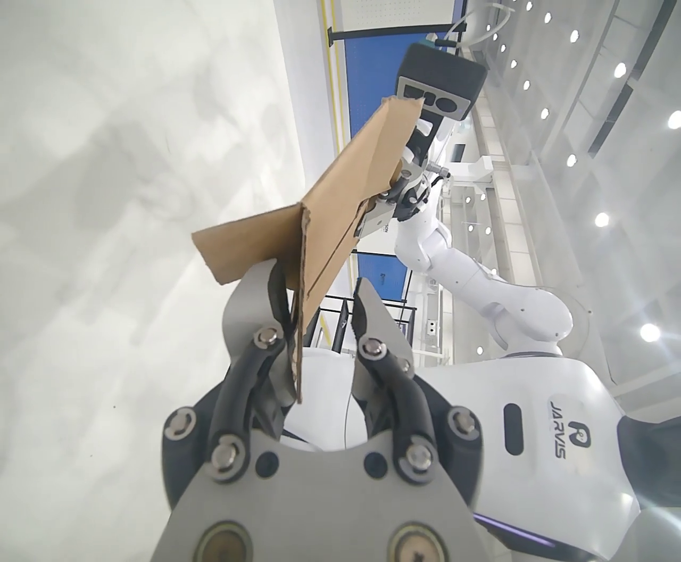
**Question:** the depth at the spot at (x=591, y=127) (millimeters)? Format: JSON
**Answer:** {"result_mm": 3218}

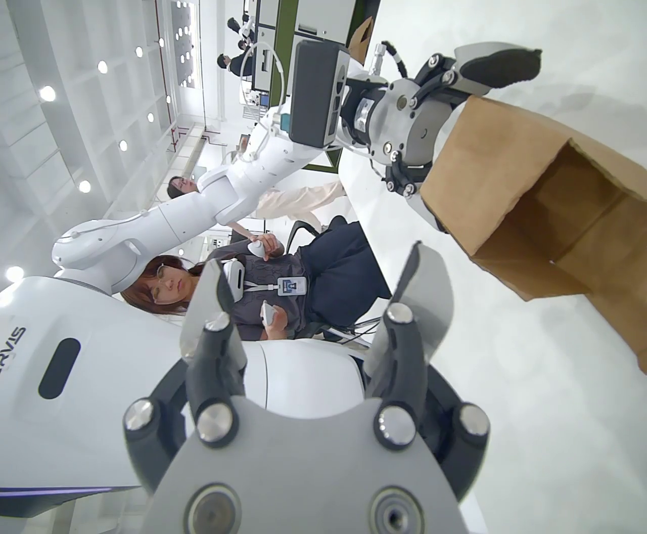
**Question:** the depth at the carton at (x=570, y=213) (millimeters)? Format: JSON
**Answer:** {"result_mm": 155}

